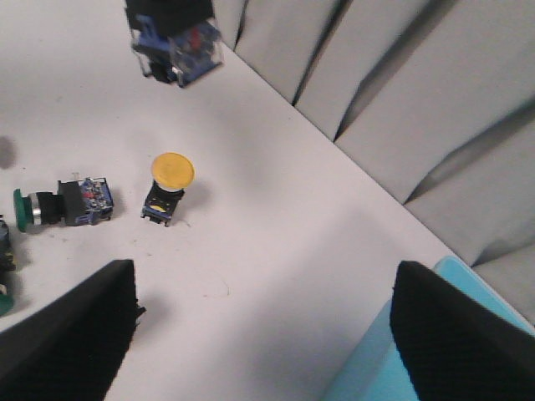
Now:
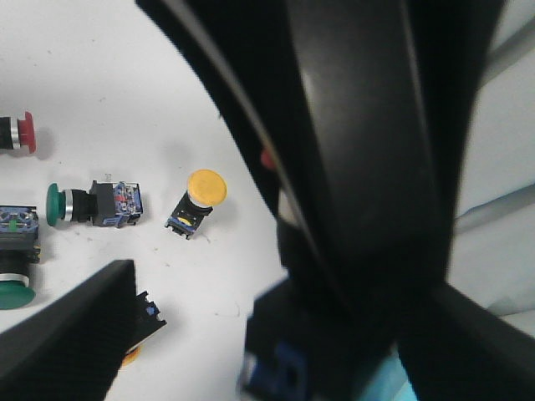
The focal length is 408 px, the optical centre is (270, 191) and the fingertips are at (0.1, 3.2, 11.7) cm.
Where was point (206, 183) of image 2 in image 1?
[170, 166]
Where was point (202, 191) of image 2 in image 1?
[168, 175]
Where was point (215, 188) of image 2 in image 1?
[181, 170]
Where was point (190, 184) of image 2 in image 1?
[154, 169]
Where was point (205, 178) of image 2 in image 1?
[169, 161]
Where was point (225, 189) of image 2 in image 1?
[192, 169]
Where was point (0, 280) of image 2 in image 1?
out of view
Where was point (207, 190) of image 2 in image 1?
[173, 173]
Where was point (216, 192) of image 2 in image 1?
[182, 174]
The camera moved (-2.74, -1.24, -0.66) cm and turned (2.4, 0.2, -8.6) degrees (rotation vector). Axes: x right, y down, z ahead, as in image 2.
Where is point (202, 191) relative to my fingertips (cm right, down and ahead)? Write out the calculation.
Match in image 1: (168, 175)
Lens distortion: small
Corrected for the turn = (168, 175) rotated by (-2.4, -0.2, 8.6) degrees = (169, 177)
Shift in x = 169 − 202 = -33 px
Pixels from centre = 169 − 270 = -101 px
Depth = (focal length × move right − pixels from centre × move ahead) / shift = (408 × (-2.74) − (-101) × (-0.66)) / (-33) = (-1117.92 − 66.66) / (-33) = -1184.58 / (-33) = 35.9 cm
Right of the camera = (x − centre x) × depth / focal length = (202 − 270) × 35.9 / 408 = -6.0 cm
Down from the camera = (y − centre y) × depth / focal length = (191 − 191) × 35.9 / 408 = 0.0 cm
From the fingertips = (right, down, depth) − fingertips = (-6.0, 0.0, 35.9) − (0.1, 3.2, 11.7) = (-6.1, -3.2, 24.2) cm
Between the fingers? no
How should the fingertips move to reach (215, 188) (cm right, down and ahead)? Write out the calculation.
Match in image 1: (181, 170)
Lens distortion: small
Corrected for the turn = (181, 170) rotated by (-2.4, -0.2, 8.6) degrees = (183, 174)
Shift in x = 183 − 215 = -32 px
Pixels from centre = 183 − 270 = -87 px
Depth = (focal length × move right − pixels from centre × move ahead) / shift = (408 × (-2.74) − (-87) × (-0.66)) / (-32) = (-1117.92 − 57.42) / (-32) = -1175.34 / (-32) = 36.7 cm
Right of the camera = (x − centre x) × depth / focal length = (215 − 270) × 36.7 / 408 = -4.9 cm
Down from the camera = (y − centre y) × depth / focal length = (188 − 191) × 36.7 / 408 = -0.3 cm
From the fingertips = (right, down, depth) − fingertips = (-4.9, -0.3, 36.7) − (0.1, 3.2, 11.7) = (-5.0, -3.5, 25.0) cm
Between the fingers? no
